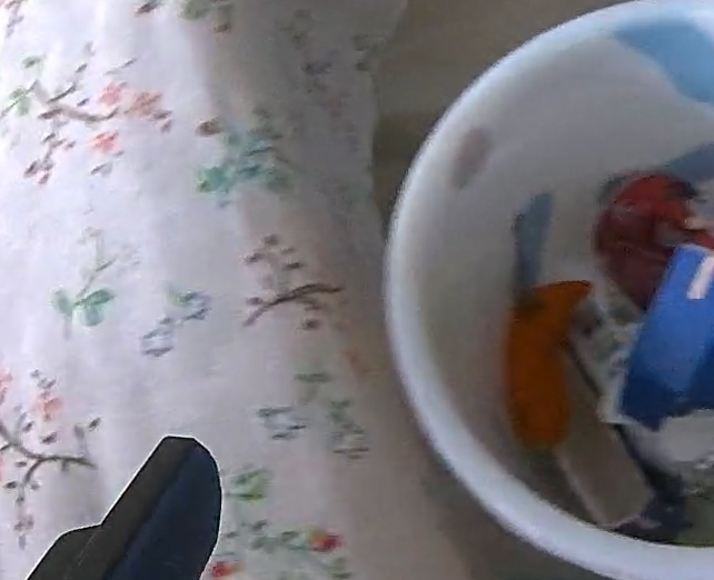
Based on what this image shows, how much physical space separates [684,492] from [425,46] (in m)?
0.431

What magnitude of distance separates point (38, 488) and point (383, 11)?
13.46 inches

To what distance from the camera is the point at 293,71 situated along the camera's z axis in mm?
302

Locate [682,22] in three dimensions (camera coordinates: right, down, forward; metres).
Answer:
(0.108, -0.090, 0.235)

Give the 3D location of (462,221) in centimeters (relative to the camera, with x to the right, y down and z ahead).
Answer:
(3.5, -2.3, 25.7)

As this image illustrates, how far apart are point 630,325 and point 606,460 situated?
0.060 meters

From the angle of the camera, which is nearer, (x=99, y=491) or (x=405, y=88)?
(x=99, y=491)

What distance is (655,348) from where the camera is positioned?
24.6 centimetres

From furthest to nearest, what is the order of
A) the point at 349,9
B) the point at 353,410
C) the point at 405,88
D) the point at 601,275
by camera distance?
the point at 405,88 > the point at 349,9 > the point at 601,275 > the point at 353,410

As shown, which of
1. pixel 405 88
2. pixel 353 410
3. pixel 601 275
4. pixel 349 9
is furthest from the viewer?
pixel 405 88

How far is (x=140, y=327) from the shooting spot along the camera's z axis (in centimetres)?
23.5

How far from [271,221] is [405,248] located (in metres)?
0.042

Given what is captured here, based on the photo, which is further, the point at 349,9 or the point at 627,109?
the point at 349,9

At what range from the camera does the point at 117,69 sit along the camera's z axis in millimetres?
272

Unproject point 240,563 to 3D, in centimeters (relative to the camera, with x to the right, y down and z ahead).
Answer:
(-3.4, 7.5, 20.3)

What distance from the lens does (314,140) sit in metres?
0.287

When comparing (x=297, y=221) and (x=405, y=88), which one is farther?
(x=405, y=88)

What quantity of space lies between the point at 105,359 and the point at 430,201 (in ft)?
0.373

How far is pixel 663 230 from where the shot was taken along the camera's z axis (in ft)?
0.946

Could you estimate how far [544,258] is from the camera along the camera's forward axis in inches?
12.65

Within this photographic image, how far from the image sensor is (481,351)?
0.941 ft

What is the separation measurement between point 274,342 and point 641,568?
0.389 feet

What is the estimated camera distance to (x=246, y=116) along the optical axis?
255 millimetres
